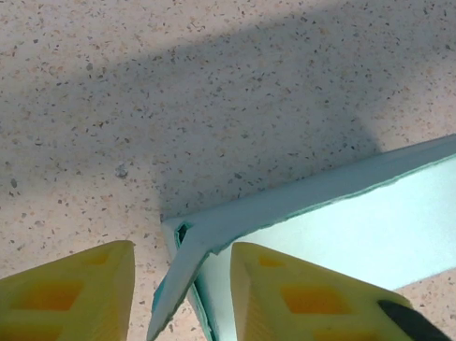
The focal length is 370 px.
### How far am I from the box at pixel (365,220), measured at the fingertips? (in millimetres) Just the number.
73

